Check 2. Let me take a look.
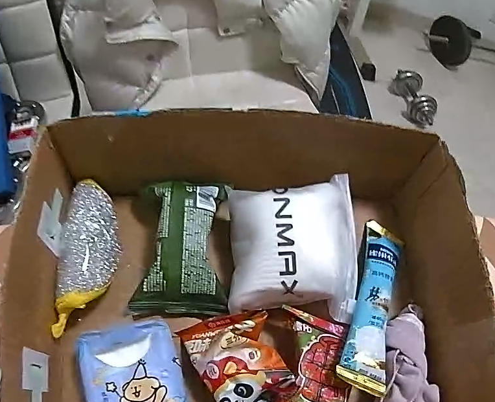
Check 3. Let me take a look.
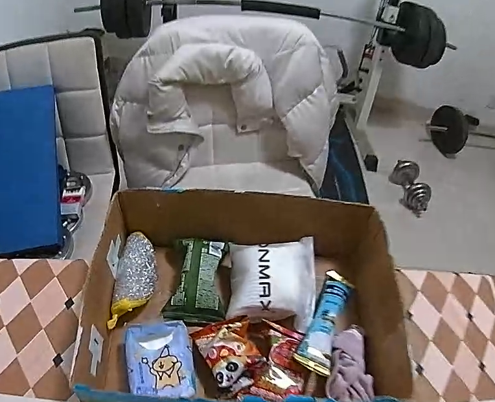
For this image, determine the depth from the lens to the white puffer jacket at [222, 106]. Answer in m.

1.044

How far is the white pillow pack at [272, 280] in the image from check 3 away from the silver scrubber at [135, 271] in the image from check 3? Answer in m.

0.168

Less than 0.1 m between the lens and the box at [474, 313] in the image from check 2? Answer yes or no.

no

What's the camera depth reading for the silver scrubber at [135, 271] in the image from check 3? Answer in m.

0.469

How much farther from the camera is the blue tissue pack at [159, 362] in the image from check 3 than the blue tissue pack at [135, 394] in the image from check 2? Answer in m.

0.150

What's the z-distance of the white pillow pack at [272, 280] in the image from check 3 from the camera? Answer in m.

0.462

